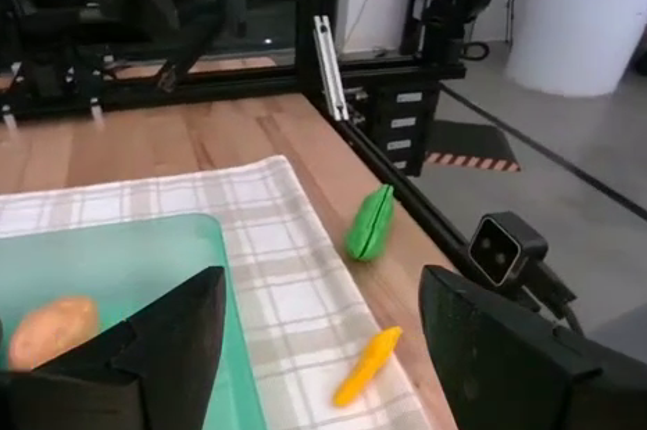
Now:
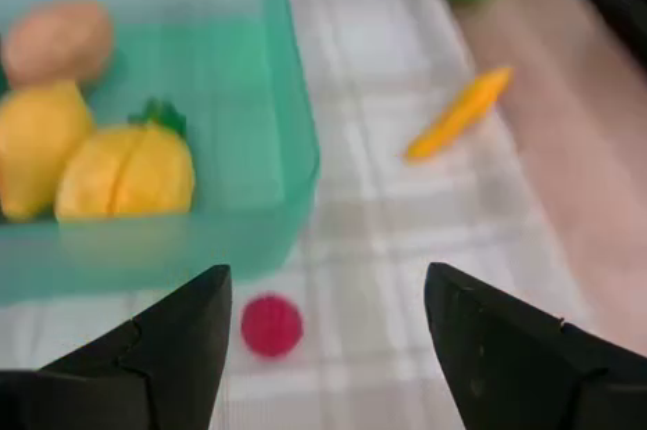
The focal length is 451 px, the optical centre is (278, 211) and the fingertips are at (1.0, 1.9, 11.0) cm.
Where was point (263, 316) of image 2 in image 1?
out of view
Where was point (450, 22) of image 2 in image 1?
[354, 286]
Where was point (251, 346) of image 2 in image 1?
out of view
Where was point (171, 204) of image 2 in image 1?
out of view
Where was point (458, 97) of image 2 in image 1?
[367, 349]
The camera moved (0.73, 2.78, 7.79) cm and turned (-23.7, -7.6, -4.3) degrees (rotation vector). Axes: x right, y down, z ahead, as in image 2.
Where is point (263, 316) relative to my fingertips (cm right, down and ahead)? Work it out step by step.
Same point in image 1: out of view, so can't triangulate
Depth ≈ 16.0 cm
Right of the camera = (x - centre x) * depth / focal length = (263 - 278) * 16.0 / 451 = -0.5 cm
Down from the camera = (y - centre y) * depth / focal length = (316 - 211) * 16.0 / 451 = 3.7 cm
Offset = (right, down, depth) - fingertips = (-0.5, 3.7, 16.0) - (1.0, 1.9, 11.0) = (-1.5, 1.8, 5.0) cm
Would the fingertips close on that exact spot? no
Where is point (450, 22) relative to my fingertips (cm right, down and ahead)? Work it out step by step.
Same point in image 1: (354, 286)
Lens distortion: small
With the camera's turn undone = (354, 286) rotated by (23.7, 7.6, 4.3) degrees = (421, 104)
Disparity in y = 104 - 22 = 82 px
Pixels from centre = 104 - 211 = -107 px
Depth = (focal length * move down - pixels from centre * move ahead) / disparity = (451 * 2.78 - (-107) * 7.79) / 82 = (1253.78 - (-833.53)) / 82 = 2087.31 / 82 = 25.5 cm
Right of the camera = (x - centre x) * depth / focal length = (450 - 278) * 25.5 / 451 = 9.7 cm
Down from the camera = (y - centre y) * depth / focal length = (22 - 211) * 25.5 / 451 = -10.7 cm
Offset = (right, down, depth) - fingertips = (9.7, -10.7, 25.5) - (1.0, 1.9, 11.0) = (8.7, -12.6, 14.5) cm
Would the fingertips close on that exact spot? no
